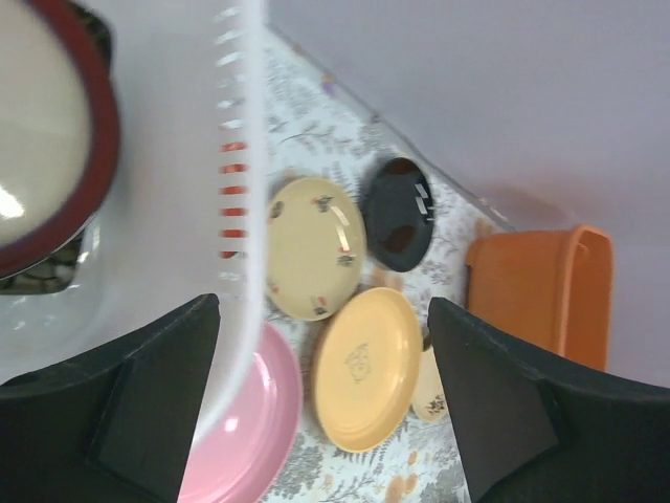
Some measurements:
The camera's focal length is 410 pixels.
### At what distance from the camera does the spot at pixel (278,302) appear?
It's about 16.3 in away.

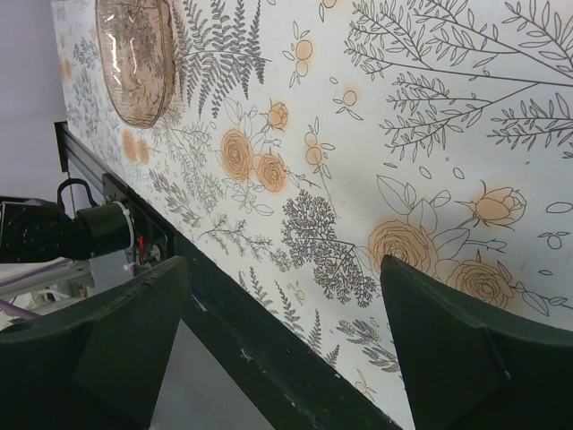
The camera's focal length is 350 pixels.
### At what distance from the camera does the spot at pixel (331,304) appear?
It's about 9.3 in away.

